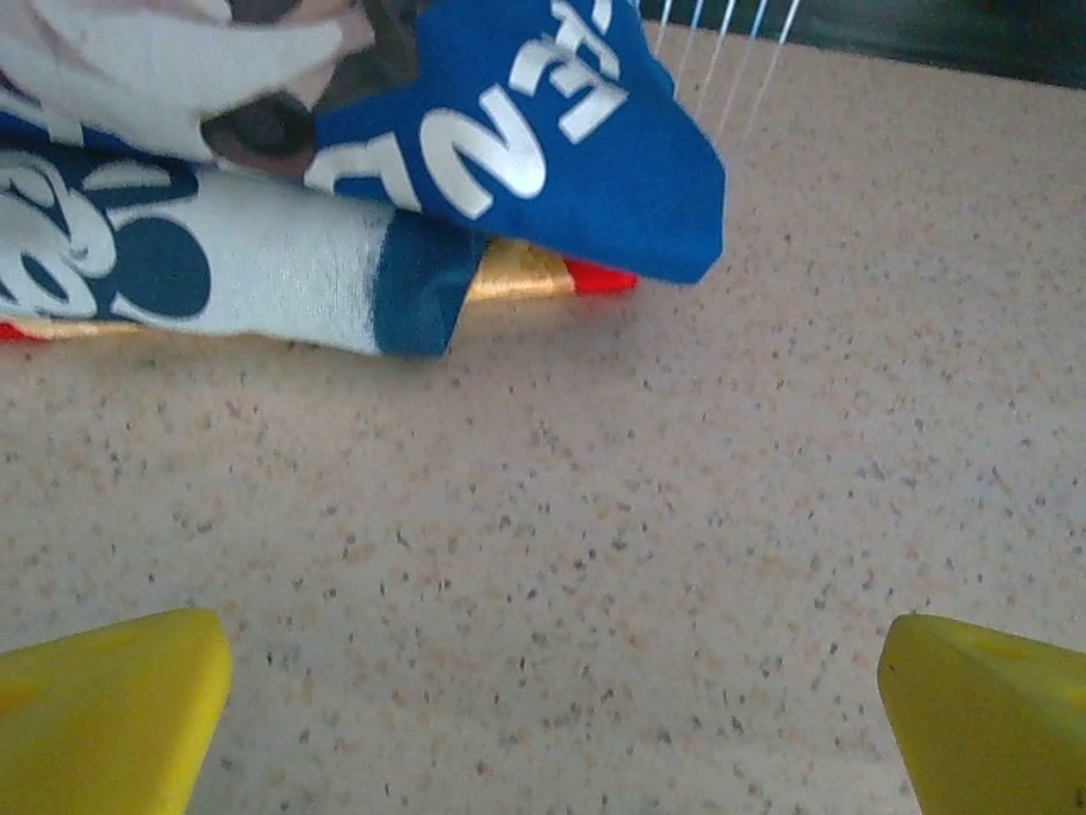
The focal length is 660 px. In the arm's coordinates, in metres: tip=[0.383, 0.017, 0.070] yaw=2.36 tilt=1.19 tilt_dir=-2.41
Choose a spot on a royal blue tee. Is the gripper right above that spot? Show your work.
Royal blue tee: pixel (543, 143)
Spot straight below the gripper: (513, 755)
Offset right in the picture ≈ -0.004 m
Offset up in the picture ≈ 0.120 m
Picture right, in the arm's axes = (cos(yaw), sin(yaw)) = (cos(2.36), sin(2.36)) = (-0.710, 0.704)
Picture up, in the arm's axes = (-sin(yaw), cos(yaw)) = (-0.704, -0.710)
Move = offset right · picture right + offset up · picture up = -0.004 · (-0.710, 0.704) + 0.120 · (-0.704, -0.710) = (-0.082, -0.088) m
New position = tip + move = (0.383, 0.017) + (-0.082, -0.088) = (0.301, -0.071) m
Length of the move = √((-0.082)² + (-0.088)²) = 0.120 m
Lined up (within 0.02 m)? 0.120 ≥ 0.02, so no
